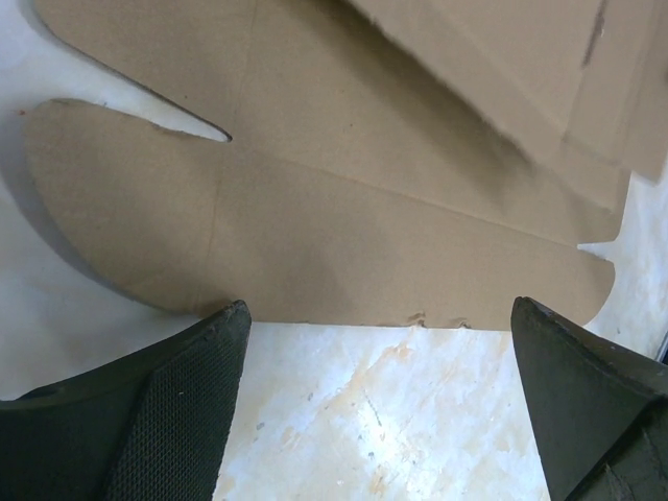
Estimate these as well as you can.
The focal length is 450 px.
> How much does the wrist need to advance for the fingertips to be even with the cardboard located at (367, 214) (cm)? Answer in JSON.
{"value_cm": 5.4}
